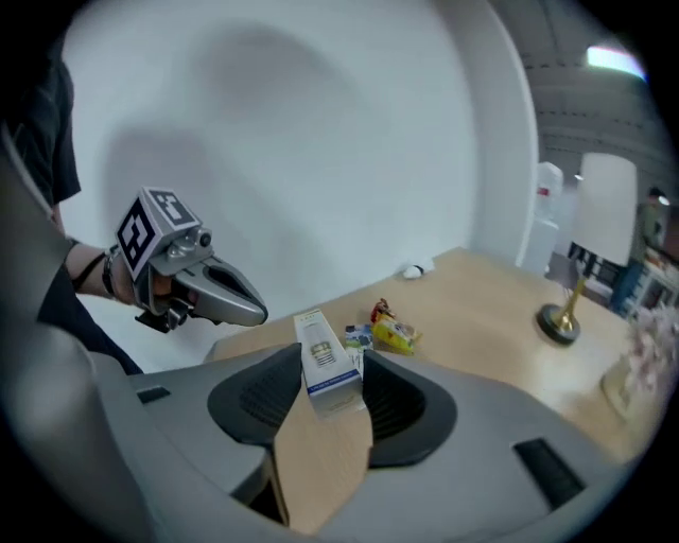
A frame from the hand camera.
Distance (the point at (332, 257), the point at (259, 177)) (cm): 25.3
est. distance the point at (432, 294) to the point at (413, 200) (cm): 29.5
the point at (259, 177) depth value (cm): 28.4
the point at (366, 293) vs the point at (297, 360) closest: point at (297, 360)
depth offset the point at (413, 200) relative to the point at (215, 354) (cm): 14.6
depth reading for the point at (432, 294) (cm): 40.4
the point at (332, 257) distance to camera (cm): 41.4
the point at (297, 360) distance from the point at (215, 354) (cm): 37.6
